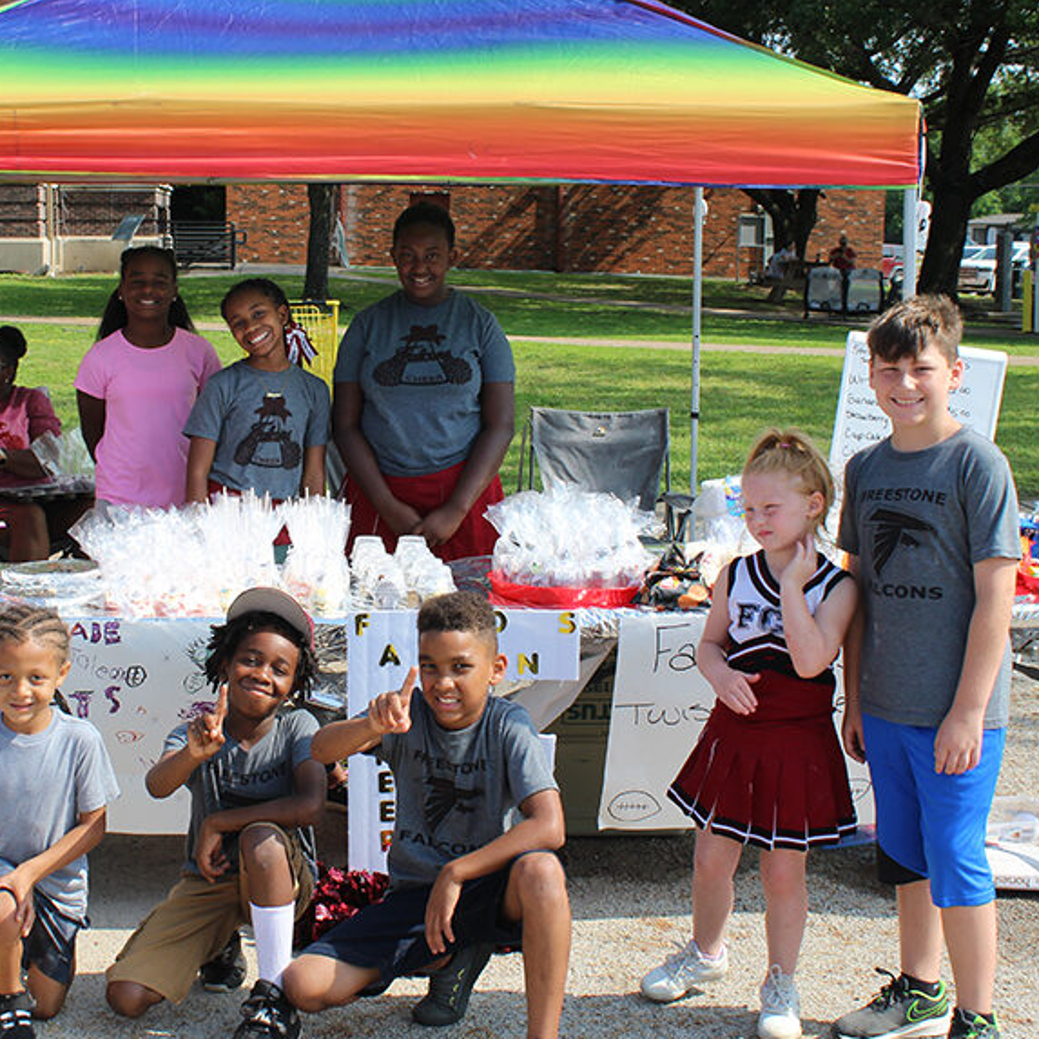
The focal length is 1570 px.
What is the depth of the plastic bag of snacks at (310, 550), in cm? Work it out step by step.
Endpoints: (315, 495), (316, 620)
Real span ≈ 35.1 cm
Span in the image = √((316 - 315)² + (620 - 495)²) = 125 px
Distance from the camera = focal length × real span / span in the image = 1570 × 35.1 / 125 = 440.9 cm
